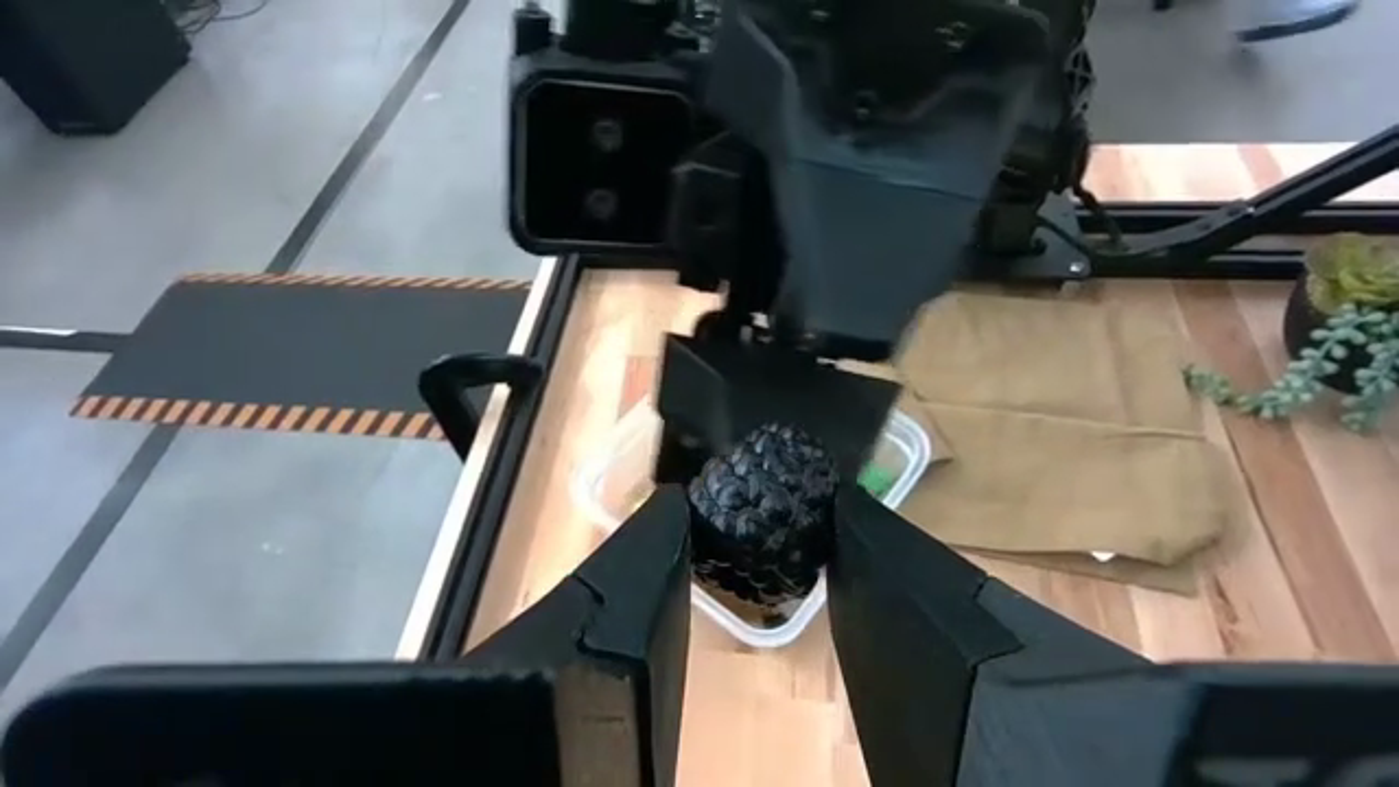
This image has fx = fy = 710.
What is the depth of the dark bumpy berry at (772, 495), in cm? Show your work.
True span ≈ 2.7 cm
Endpoints: (722, 590), (805, 434)
Apparent span = √((805 - 722)² + (590 - 434)²) = 177 px
Depth = focal length × true span / apparent span = 710 × 2.7 / 177 = 10.8 cm
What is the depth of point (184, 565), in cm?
149.4
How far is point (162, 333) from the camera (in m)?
1.949
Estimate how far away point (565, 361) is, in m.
0.581
